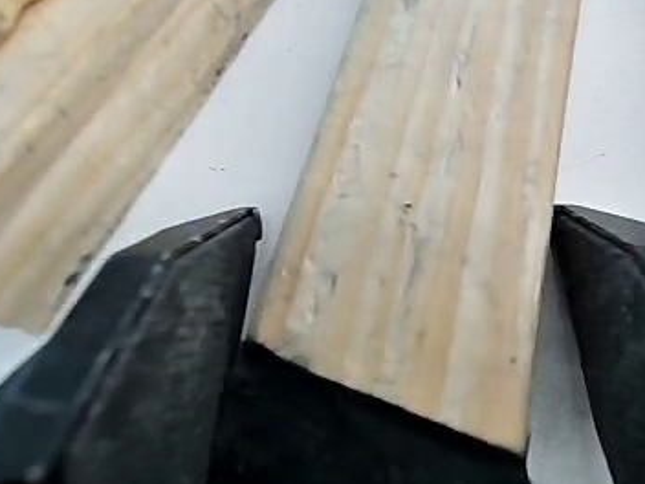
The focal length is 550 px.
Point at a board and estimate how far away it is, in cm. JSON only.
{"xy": [407, 270], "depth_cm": 8.4}
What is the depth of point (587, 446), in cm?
9.0
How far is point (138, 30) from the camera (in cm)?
10.0
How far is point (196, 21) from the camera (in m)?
0.11
